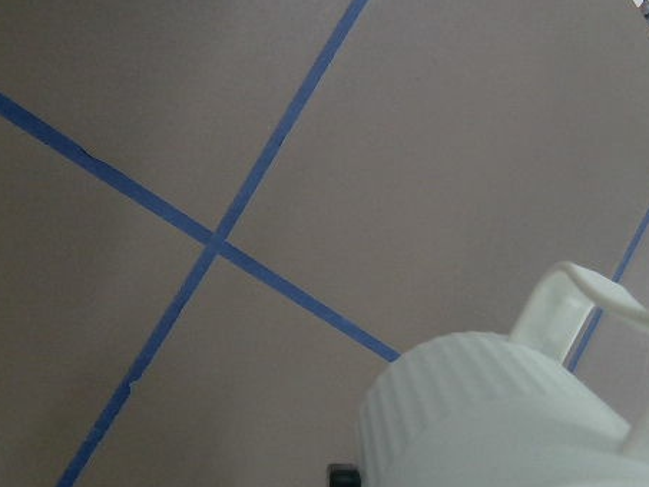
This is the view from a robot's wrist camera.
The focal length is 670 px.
the surface at 648,42 z-depth (mm) = 641
the surface at 622,135 depth value (mm) = 642
farther from camera (the surface at 321,30 vs the surface at 116,106) = surface at 321,30
